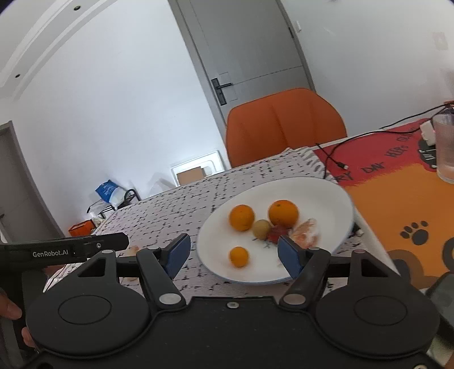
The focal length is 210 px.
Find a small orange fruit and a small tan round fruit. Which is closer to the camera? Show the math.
Small orange fruit: at (239, 256), depth ≈ 24.2 cm
Small tan round fruit: at (261, 228), depth ≈ 27.5 cm
Comparison: 24.2 < 27.5
Answer: small orange fruit
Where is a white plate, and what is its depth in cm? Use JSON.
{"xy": [326, 193], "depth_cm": 27.7}
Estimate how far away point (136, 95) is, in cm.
163.7
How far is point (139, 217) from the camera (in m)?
0.538
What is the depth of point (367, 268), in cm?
7.2
